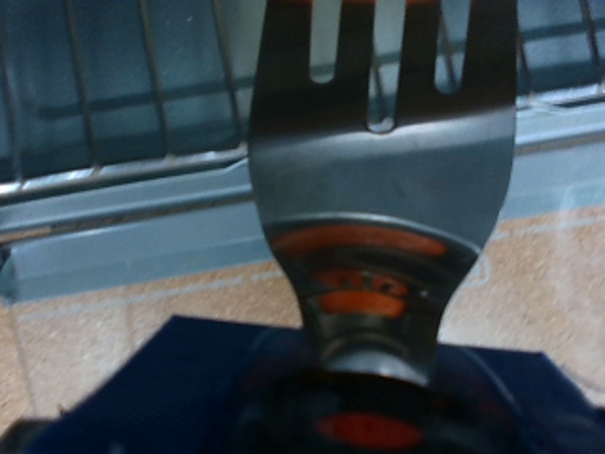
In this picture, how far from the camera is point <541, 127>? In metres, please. 0.191m
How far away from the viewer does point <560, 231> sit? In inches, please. 10.7in
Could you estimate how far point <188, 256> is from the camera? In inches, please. 8.0in
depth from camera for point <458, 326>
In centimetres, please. 26.9cm
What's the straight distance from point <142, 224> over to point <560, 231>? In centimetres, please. 18.9cm
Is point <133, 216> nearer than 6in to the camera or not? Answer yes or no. no
